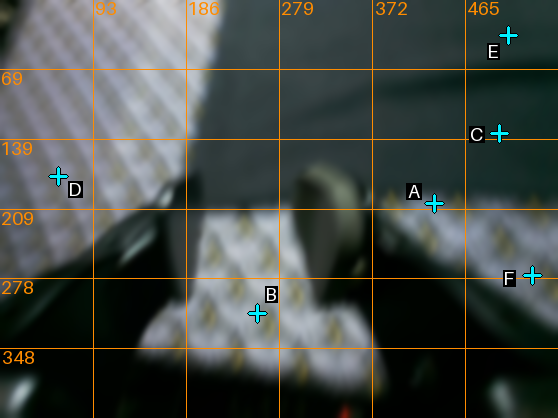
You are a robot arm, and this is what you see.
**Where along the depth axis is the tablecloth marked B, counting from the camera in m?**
0.197 m from the camera.

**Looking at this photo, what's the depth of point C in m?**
0.216 m.

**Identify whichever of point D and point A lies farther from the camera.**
Point D is more distant.

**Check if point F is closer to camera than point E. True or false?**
True

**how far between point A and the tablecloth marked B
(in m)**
~0.131 m

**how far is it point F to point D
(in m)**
It's about 0.360 m.

